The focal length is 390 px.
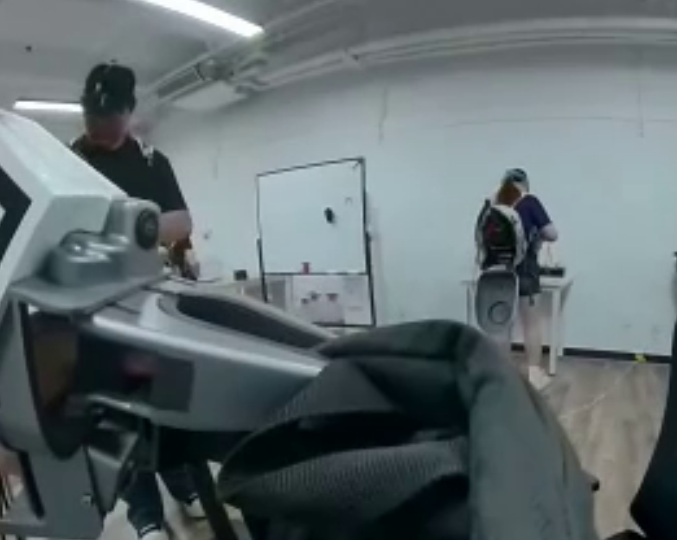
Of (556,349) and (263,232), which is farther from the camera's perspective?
(263,232)

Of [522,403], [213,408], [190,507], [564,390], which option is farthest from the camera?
[564,390]

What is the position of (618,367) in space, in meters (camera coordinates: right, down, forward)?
(2.195, 0.734, 2.532)

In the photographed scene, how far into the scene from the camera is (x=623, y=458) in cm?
139.6

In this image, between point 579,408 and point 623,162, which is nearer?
point 579,408

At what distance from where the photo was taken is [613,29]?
89.87 inches

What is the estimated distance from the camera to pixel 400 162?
3.862m

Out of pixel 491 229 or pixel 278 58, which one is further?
pixel 278 58

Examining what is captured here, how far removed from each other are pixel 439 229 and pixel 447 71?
58.10 inches

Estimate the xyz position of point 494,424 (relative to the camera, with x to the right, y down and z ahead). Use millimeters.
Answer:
(37, 39, 89)

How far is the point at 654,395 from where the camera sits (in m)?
1.930

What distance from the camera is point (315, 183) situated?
342.8 cm

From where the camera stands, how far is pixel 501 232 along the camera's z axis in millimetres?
2349

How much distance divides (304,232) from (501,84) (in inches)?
82.55

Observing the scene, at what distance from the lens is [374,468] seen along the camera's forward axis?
0.105 m

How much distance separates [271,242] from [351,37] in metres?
2.026

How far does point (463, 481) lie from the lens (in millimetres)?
90

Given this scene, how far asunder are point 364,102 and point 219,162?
210.5cm

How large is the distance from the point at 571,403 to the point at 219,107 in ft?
17.032

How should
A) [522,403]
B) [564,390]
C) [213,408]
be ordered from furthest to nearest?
[564,390], [213,408], [522,403]

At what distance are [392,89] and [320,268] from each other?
6.173ft

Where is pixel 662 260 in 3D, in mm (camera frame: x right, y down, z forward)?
(2485, -205, 2420)

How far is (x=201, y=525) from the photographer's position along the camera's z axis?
5.223 ft
